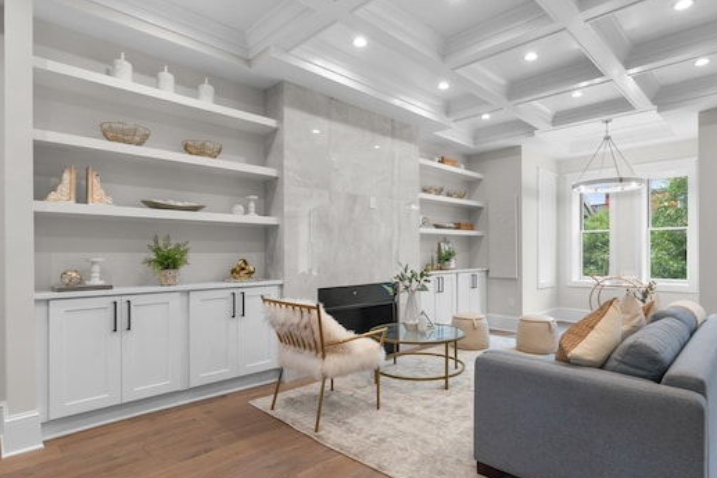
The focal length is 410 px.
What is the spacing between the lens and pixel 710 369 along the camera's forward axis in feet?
5.49

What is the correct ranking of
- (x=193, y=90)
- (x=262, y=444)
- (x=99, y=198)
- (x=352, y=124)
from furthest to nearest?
(x=352, y=124) > (x=193, y=90) > (x=99, y=198) > (x=262, y=444)

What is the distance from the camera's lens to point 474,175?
21.7 feet

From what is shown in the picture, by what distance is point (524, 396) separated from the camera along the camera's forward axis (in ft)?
6.31

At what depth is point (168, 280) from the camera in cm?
343

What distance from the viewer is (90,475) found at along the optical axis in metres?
2.37

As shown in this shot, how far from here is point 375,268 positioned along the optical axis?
4832 millimetres

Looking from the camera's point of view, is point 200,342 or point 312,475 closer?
point 312,475

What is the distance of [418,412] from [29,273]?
2720mm

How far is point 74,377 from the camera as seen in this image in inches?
115

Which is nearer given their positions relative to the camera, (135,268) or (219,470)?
(219,470)

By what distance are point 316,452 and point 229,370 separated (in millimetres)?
1414

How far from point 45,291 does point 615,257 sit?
7214 millimetres

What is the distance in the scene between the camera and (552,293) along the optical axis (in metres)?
6.97

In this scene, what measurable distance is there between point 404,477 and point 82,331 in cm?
235

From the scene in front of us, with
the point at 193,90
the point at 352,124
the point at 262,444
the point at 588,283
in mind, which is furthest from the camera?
the point at 588,283

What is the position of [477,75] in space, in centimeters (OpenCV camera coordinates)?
(124, -169, 423)

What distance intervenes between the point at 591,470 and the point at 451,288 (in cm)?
426

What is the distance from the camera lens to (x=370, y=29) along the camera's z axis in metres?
3.27

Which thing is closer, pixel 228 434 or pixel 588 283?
pixel 228 434

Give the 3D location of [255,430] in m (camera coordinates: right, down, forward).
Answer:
(-0.69, 1.32, 2.89)

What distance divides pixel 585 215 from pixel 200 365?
6.44 metres

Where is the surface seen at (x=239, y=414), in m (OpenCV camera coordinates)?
(-0.89, 1.33, 3.18)
